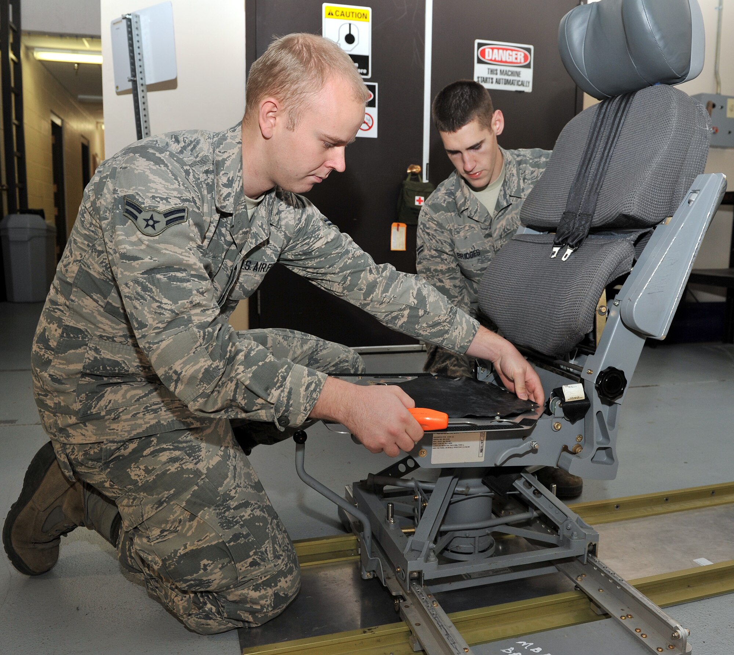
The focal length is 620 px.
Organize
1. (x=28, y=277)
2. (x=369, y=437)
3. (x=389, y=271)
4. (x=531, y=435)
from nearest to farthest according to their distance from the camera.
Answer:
(x=369, y=437) → (x=531, y=435) → (x=389, y=271) → (x=28, y=277)

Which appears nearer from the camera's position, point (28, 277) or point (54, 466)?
point (54, 466)

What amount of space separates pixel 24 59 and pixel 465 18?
19.7ft

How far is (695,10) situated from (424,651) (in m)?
1.53

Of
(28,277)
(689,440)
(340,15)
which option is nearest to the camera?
(689,440)

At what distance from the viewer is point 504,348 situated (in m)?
1.55

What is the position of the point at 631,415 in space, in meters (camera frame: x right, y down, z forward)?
(1.22, 0.41, 2.86)

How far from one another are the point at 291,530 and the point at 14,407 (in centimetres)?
180

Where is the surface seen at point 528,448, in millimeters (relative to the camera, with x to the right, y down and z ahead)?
(350, 262, 1340)

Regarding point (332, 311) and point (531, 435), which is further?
point (332, 311)

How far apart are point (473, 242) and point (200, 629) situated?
62.5 inches

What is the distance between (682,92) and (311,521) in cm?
153

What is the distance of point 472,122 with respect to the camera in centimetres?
206

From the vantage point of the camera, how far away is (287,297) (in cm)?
397

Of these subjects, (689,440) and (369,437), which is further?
(689,440)

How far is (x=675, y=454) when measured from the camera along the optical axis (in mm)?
2396

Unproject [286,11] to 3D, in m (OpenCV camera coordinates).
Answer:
(-0.48, -1.90, 3.72)

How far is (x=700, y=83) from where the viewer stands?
4.51 m

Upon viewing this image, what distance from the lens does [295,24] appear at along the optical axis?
12.3 ft

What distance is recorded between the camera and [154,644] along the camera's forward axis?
1.35m

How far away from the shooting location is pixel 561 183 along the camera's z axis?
5.37ft

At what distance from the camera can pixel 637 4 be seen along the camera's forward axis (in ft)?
4.62

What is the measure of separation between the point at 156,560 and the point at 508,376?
0.91 metres
